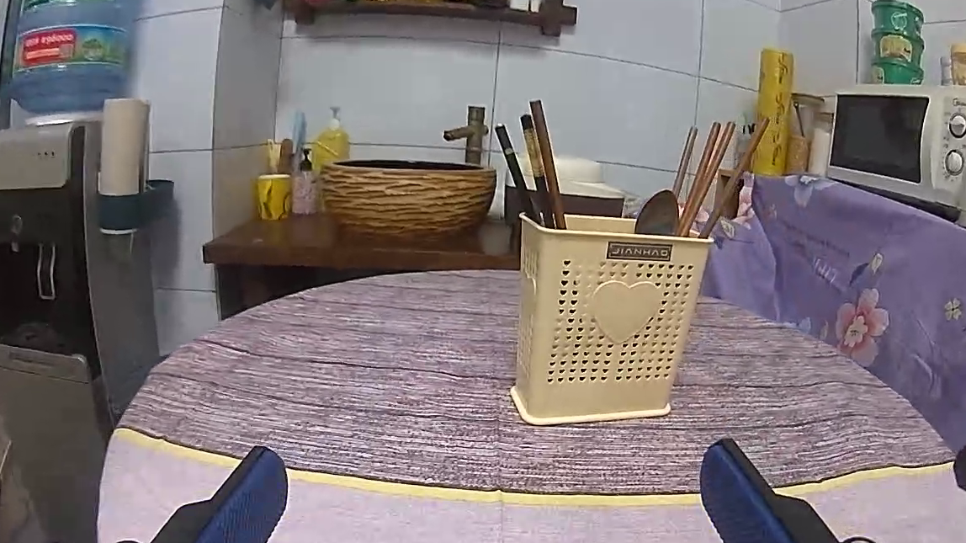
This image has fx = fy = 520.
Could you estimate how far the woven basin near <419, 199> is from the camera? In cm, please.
about 94.5 centimetres

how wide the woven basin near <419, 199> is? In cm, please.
about 14.5 centimetres

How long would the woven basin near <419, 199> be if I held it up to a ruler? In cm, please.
about 34.2 centimetres

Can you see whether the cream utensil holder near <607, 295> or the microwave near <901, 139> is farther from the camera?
the microwave

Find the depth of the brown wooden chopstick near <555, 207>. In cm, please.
about 34.6 centimetres

